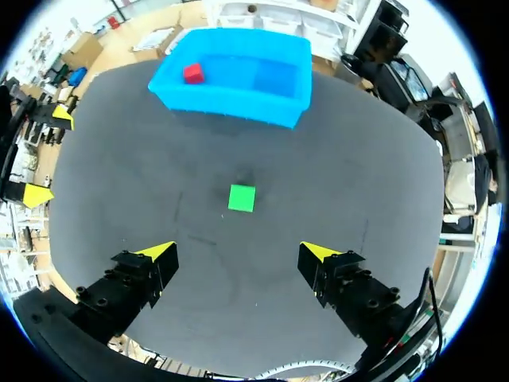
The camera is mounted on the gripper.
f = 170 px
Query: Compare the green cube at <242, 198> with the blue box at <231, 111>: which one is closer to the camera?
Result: I'd say the green cube.
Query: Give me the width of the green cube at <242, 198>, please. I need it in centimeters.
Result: My estimate is 2.9 cm.
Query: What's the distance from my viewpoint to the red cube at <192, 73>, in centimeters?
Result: 22.7 cm.
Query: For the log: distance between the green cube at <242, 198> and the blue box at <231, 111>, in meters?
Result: About 0.130 m.
